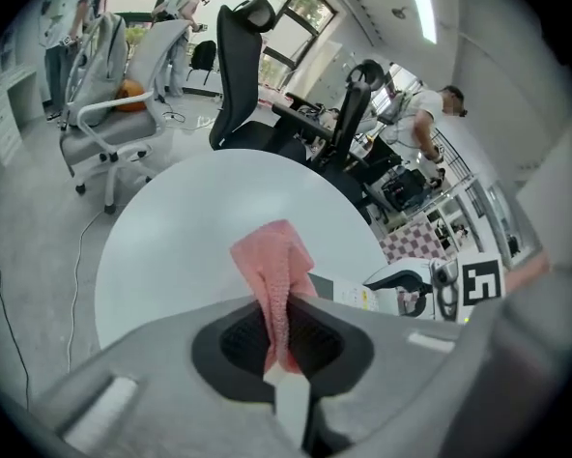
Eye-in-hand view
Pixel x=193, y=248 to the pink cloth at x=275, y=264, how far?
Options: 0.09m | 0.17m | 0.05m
0.09m
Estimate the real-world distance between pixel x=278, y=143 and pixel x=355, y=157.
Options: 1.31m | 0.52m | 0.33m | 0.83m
0.83m
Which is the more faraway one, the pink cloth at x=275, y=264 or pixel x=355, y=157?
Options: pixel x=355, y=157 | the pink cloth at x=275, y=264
pixel x=355, y=157
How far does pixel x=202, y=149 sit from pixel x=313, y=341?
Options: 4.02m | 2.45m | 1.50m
1.50m
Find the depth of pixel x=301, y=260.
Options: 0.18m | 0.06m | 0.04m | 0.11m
0.11m
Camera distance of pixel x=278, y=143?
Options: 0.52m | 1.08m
0.52m
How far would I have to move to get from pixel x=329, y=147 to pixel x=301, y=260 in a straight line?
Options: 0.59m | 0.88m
0.88m
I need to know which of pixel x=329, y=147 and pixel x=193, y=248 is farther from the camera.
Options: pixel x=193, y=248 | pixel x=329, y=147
pixel x=329, y=147
